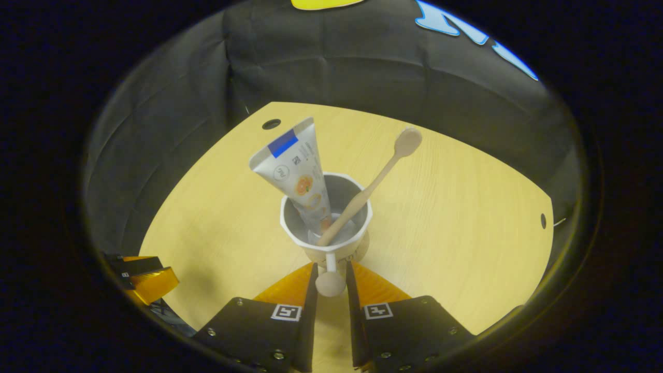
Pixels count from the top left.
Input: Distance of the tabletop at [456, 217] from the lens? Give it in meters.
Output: The tabletop at [456, 217] sits about 0.230m away.
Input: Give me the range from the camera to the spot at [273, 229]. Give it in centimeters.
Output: 24.6cm, roughly.
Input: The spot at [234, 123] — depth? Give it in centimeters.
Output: Maybe 79.2cm.
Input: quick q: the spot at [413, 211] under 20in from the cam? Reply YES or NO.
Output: YES
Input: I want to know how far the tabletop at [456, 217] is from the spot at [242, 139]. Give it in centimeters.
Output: approx 55.1cm
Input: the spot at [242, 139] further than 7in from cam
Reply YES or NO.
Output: YES
